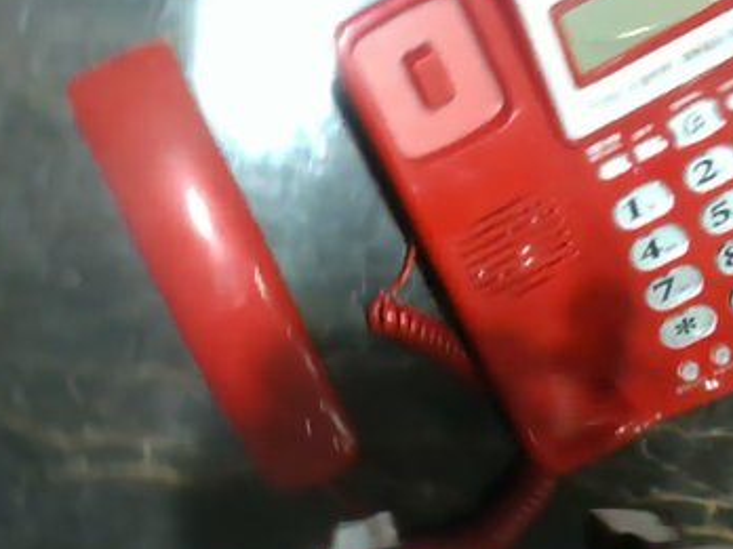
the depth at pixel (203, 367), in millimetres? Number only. 387
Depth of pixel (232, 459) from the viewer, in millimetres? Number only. 424
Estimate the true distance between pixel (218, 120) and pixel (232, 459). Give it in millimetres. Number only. 150
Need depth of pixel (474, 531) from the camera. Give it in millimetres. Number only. 428
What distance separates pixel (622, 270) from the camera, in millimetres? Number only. 377
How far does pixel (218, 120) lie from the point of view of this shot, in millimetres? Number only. 408
